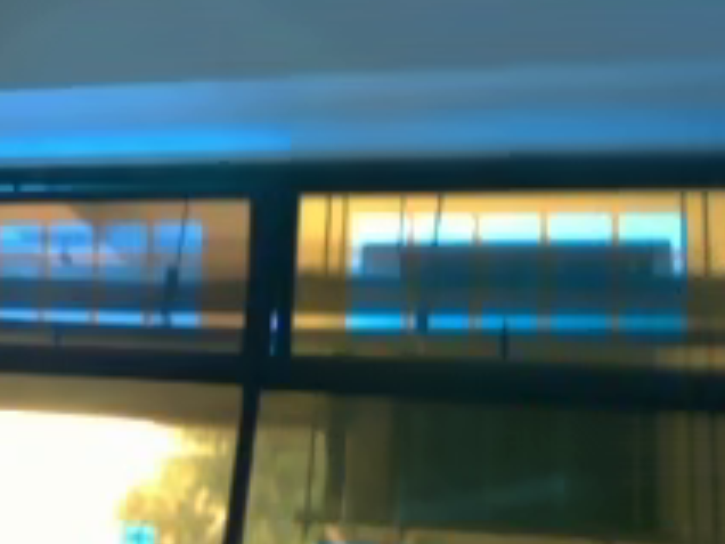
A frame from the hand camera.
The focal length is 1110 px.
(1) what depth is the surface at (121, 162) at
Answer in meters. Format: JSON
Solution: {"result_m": 3.30}
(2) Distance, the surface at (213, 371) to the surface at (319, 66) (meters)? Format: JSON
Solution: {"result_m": 0.83}
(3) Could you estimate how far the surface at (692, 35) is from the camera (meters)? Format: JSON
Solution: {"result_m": 2.73}
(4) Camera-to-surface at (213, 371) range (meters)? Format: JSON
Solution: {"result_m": 3.00}
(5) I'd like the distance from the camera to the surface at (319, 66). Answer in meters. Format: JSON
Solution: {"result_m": 2.83}
